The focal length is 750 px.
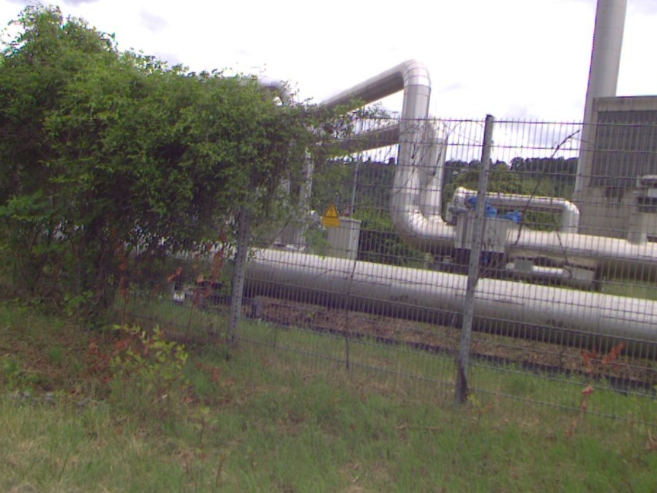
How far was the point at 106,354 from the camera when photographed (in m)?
8.00

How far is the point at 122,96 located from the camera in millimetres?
7935

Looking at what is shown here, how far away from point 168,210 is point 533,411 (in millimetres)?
4291

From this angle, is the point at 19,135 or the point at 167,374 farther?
the point at 19,135

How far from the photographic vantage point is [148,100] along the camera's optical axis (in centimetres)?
790

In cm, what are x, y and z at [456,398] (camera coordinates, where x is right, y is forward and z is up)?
(112, 653, -128)

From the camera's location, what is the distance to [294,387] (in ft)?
22.5

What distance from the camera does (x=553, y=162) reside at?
241 inches

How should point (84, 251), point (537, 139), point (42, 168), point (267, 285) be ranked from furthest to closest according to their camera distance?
point (267, 285), point (42, 168), point (84, 251), point (537, 139)

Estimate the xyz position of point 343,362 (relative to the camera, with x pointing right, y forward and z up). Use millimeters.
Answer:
(152, 7402, -1101)

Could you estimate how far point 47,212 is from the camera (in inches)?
349

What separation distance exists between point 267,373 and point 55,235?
156 inches

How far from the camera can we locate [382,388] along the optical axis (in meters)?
6.90

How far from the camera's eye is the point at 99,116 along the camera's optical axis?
761 cm

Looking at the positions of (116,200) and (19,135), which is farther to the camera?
(19,135)

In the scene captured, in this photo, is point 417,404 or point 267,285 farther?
point 267,285

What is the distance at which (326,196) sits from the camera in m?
7.14

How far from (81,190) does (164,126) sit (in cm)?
161

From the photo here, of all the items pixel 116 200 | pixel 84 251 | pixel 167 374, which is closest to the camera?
pixel 167 374

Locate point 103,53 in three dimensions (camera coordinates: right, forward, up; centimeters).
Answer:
(-289, 977, 238)

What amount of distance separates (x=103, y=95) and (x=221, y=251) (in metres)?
2.02

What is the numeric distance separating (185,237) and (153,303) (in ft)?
4.47

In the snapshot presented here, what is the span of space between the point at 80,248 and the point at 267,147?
3371 mm
